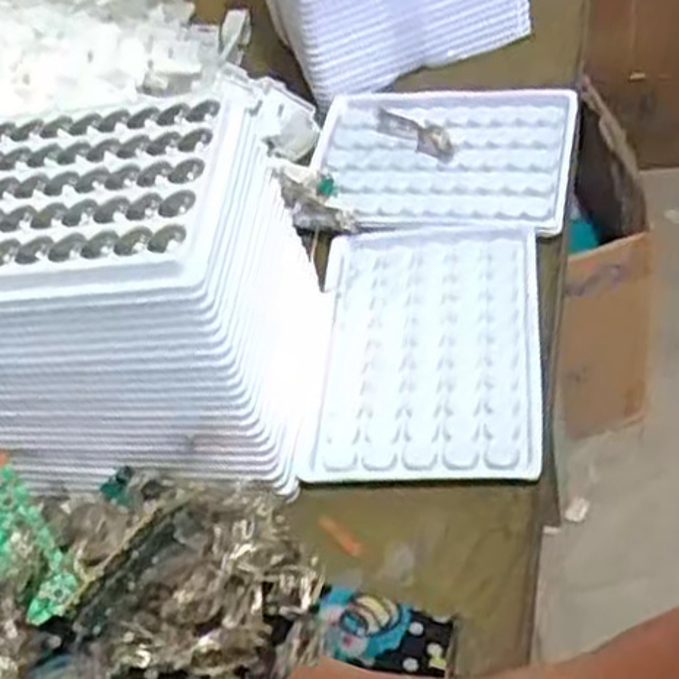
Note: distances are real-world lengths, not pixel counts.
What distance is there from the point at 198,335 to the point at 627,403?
94.4 cm

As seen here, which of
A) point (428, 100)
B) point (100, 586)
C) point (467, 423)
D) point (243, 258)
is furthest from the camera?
point (428, 100)

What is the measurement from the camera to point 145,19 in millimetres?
575

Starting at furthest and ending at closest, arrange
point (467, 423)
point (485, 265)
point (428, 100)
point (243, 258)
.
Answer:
point (428, 100) > point (485, 265) > point (467, 423) > point (243, 258)

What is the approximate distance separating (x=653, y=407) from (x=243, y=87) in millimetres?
813

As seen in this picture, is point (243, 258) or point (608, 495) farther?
point (608, 495)

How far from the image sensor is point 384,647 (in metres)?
0.357

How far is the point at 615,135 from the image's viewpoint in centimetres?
104.7

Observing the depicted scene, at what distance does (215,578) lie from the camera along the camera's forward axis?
0.346 m

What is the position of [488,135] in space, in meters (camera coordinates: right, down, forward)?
(0.075, -0.102, 0.501)

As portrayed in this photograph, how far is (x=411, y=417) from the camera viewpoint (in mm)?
413

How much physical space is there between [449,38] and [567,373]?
0.686 m

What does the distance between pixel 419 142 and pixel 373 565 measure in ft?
0.733

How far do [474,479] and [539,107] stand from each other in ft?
0.689

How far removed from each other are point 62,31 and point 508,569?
355mm

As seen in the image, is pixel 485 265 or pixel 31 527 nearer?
pixel 31 527

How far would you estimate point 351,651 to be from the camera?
35.7cm

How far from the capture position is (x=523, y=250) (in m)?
0.448

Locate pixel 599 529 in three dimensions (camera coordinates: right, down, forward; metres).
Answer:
(0.285, 0.206, 1.126)

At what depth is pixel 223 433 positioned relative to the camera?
37.7 cm

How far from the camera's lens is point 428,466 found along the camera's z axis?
396 mm

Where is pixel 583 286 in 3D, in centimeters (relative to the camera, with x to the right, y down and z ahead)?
(23.2, -5.1, 96.1)

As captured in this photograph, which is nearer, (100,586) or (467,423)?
(100,586)
